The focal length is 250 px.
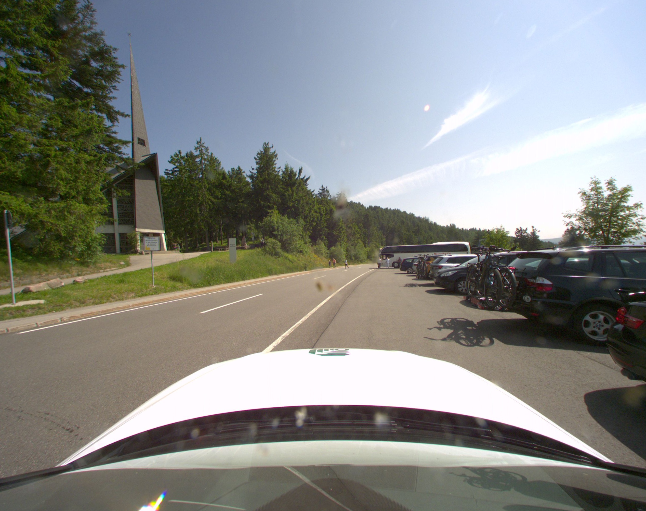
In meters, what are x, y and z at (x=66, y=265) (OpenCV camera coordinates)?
(-16.06, 0.64, 15.64)

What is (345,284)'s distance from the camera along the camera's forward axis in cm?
1439

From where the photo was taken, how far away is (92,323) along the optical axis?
701cm

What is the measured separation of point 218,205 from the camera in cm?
5033

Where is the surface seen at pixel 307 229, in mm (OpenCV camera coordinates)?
(-3455, -6026, 57345)

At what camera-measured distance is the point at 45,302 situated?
9.16 metres

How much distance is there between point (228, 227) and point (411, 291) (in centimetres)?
4812

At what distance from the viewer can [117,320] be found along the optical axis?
279 inches

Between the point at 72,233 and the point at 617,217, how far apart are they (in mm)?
26983

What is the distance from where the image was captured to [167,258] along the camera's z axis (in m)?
26.2

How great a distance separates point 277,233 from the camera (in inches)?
1404

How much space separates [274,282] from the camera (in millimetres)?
18135

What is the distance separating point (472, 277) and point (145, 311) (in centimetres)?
991

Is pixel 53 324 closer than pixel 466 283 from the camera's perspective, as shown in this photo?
No

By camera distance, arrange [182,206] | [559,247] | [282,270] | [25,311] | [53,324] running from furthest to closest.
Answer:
[182,206]
[282,270]
[25,311]
[53,324]
[559,247]

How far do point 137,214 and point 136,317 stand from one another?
1218 inches

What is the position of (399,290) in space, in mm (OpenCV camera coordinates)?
(3387, 1512, 10843)

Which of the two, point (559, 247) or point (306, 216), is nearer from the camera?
point (559, 247)

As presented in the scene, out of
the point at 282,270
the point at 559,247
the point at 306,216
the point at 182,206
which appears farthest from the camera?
the point at 306,216

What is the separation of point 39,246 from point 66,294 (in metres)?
7.57

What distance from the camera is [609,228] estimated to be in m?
9.50

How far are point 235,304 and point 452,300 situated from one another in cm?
740

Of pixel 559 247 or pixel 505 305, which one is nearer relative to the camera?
pixel 505 305
